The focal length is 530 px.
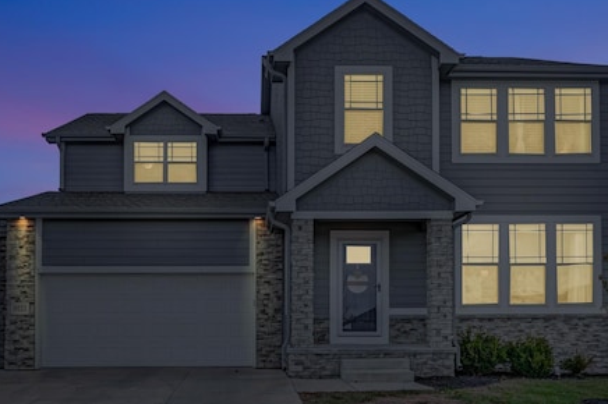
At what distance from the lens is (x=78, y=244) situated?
11833 millimetres

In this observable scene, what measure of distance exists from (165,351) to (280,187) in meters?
4.70

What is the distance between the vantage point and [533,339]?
479 inches

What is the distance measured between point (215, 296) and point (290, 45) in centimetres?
590

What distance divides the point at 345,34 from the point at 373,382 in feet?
24.7

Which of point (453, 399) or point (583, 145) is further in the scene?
point (583, 145)

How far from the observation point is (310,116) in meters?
12.0

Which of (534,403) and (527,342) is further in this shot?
(527,342)

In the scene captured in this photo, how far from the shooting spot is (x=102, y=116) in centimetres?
1517

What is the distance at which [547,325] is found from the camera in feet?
41.1

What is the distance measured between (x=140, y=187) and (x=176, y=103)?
7.78ft

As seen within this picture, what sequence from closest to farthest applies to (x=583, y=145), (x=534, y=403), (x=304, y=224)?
1. (x=534, y=403)
2. (x=304, y=224)
3. (x=583, y=145)

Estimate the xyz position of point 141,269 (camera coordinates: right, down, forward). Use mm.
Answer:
(-3752, 1559, 11940)

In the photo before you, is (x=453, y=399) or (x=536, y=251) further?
(x=536, y=251)

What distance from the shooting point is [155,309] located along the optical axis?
11978 millimetres

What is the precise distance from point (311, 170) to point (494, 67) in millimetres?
4835

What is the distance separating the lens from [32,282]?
37.7ft

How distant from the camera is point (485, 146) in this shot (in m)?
12.8

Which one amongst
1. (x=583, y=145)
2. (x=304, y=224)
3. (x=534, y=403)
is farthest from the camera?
(x=583, y=145)

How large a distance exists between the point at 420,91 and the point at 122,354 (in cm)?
907

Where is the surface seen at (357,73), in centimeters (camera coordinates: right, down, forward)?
(118, -289, 1224)

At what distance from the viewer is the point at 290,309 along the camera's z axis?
1101cm

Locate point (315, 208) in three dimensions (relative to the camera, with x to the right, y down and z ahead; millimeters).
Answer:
(223, 131, 10865)
